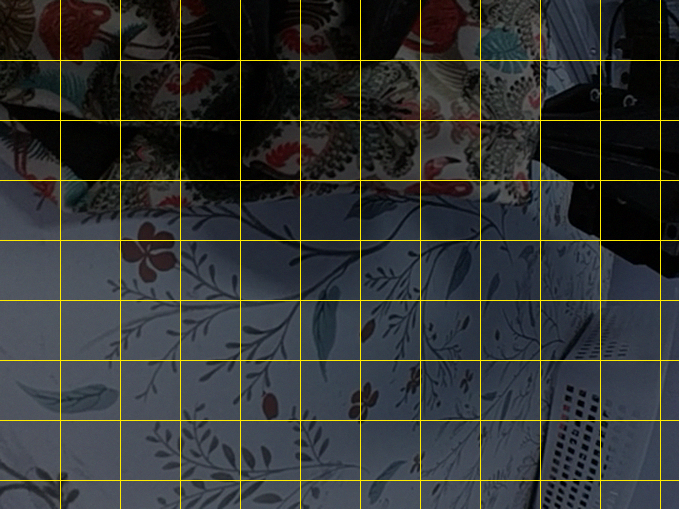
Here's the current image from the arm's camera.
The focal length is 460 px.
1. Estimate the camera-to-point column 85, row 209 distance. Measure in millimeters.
89 millimetres
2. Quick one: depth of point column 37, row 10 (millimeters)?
68 millimetres
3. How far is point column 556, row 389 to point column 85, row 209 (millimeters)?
415 millimetres
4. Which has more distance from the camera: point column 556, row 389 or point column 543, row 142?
Point column 556, row 389
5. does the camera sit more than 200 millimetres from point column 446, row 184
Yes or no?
No
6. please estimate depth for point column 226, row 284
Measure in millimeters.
121 millimetres
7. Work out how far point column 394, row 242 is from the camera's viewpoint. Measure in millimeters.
176 millimetres
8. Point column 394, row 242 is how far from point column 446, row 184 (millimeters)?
76 millimetres
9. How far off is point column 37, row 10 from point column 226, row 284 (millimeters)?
82 millimetres
